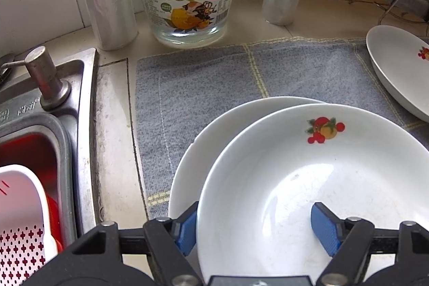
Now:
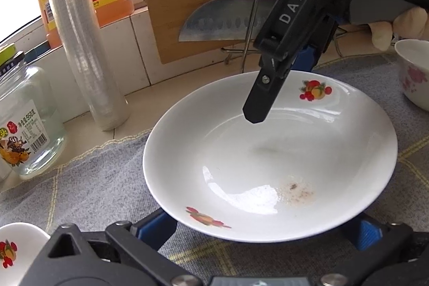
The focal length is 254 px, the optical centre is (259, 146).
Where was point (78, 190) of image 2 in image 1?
[286, 71]
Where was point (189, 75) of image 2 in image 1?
[323, 1]
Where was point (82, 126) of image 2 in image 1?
[237, 11]
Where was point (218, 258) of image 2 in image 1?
hidden
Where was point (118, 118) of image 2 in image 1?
[290, 19]
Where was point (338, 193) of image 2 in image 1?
out of view
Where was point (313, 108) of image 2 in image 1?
out of view
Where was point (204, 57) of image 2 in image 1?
out of view
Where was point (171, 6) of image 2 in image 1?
out of view
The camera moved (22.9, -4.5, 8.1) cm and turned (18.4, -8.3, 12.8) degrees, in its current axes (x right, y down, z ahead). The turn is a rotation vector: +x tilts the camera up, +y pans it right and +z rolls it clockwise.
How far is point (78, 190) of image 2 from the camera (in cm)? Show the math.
In image 1: (286, 71)
Lens distortion: too large to triangulate
Estimated depth ≈ 19.2 cm
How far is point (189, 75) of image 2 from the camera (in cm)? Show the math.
In image 1: (323, 1)
Lens distortion: too large to triangulate
Estimated depth ≈ 34.9 cm
